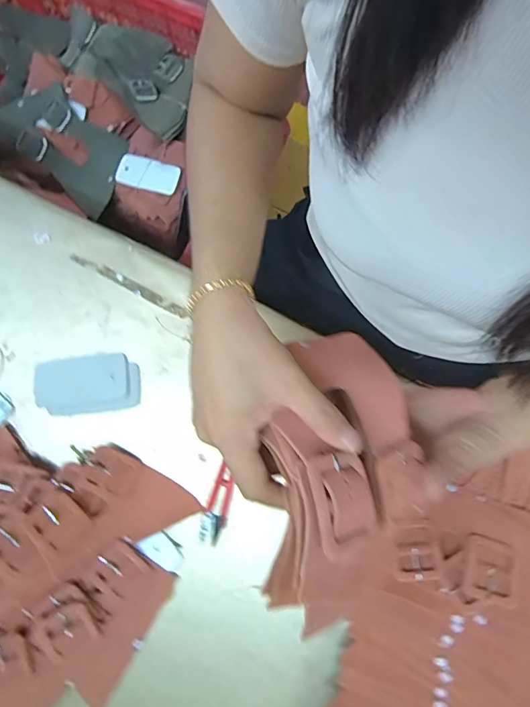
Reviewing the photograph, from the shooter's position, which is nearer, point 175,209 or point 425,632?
point 425,632

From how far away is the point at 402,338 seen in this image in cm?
41.0

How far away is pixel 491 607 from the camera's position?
0.39 m

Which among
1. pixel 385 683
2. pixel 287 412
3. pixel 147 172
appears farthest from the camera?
pixel 147 172

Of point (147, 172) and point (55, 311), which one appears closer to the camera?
point (55, 311)

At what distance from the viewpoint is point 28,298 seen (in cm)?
49.3

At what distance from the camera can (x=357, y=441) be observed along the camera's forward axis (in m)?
0.26

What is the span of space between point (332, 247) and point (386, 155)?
0.279 feet

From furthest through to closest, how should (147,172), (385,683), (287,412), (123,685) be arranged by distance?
(147,172), (123,685), (385,683), (287,412)

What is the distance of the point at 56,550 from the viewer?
418mm

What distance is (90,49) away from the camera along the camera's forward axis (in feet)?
2.45

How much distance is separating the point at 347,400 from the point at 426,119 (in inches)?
6.78

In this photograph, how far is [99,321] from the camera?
0.49 meters

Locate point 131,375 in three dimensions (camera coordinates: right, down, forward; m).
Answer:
(-0.146, 0.024, 0.481)

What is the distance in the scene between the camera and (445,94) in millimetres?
183

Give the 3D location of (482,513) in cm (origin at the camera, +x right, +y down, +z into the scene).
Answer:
(20.7, 15.2, 41.9)

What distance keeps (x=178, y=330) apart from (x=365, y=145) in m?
0.32

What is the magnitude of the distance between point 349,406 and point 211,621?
1.014 feet

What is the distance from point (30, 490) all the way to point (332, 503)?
13.41 inches

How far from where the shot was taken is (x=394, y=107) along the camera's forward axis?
7.67 inches

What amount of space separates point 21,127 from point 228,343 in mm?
737

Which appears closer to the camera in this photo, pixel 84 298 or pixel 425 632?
pixel 425 632

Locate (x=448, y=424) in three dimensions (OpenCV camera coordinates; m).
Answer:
(0.141, 0.054, 0.339)
